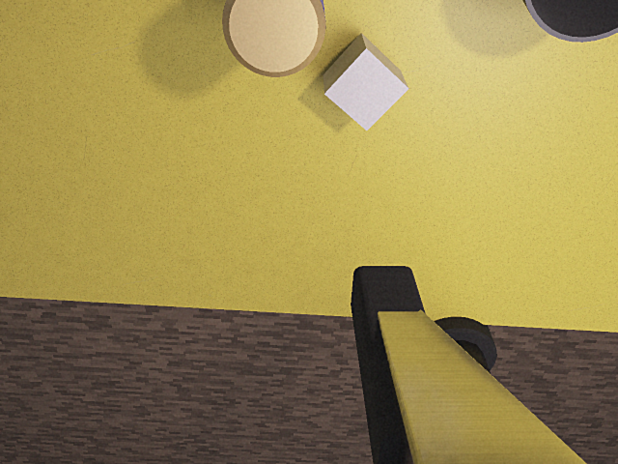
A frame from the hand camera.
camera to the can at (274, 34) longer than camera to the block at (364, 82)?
no
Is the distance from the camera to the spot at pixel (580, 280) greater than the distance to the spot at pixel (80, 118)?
yes
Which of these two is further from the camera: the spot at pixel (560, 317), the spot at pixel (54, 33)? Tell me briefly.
The spot at pixel (560, 317) is farther.
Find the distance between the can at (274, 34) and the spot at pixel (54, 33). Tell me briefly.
The distance is about 220 mm.
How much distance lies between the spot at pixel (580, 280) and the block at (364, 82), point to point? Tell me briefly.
Close to 316 mm.
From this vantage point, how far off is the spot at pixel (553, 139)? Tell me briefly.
455 mm.
